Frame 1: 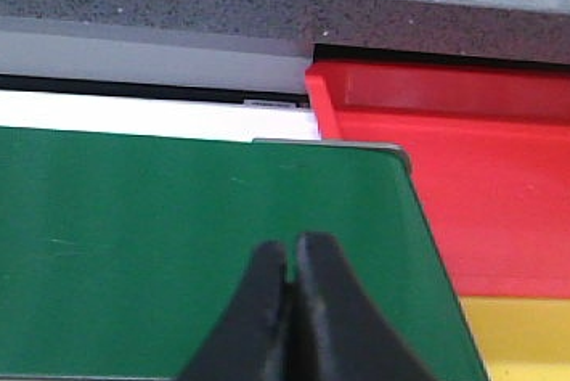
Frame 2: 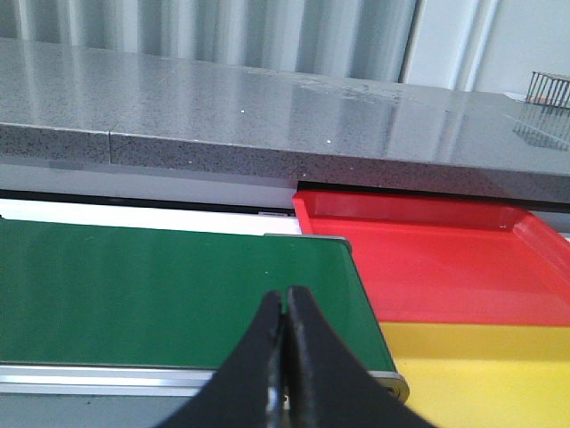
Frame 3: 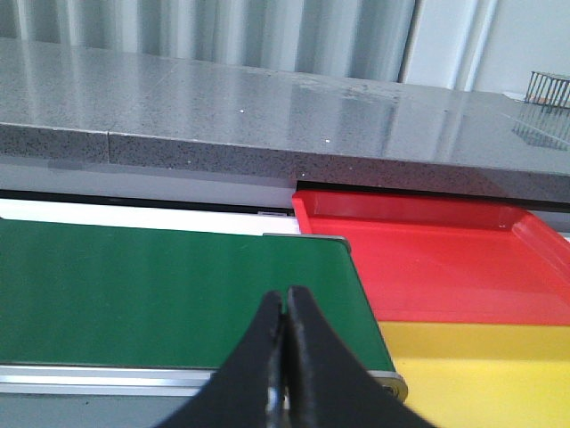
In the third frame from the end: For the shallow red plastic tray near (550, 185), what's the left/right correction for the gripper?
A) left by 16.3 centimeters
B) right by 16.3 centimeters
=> B)
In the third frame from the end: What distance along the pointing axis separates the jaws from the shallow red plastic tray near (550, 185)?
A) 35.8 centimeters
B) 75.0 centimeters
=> A)
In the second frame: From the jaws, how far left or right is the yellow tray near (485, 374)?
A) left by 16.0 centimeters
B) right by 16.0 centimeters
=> B)
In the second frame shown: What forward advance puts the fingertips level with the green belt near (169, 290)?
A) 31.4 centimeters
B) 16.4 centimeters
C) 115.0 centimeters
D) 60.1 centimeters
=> B)
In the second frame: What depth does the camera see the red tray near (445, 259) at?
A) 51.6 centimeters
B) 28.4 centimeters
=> A)
